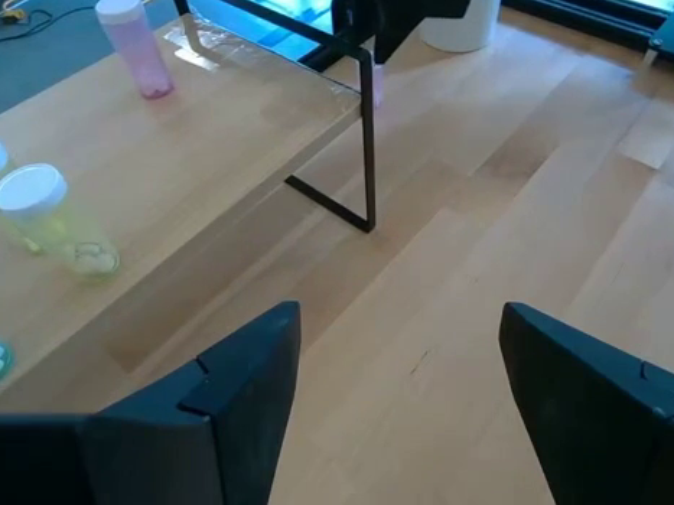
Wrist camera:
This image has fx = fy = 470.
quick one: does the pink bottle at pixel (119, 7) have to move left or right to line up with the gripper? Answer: right
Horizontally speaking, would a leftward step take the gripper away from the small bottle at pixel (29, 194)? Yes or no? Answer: No.
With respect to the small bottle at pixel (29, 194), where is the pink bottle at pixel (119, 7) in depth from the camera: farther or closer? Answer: farther
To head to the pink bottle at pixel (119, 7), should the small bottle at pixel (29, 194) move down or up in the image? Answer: up
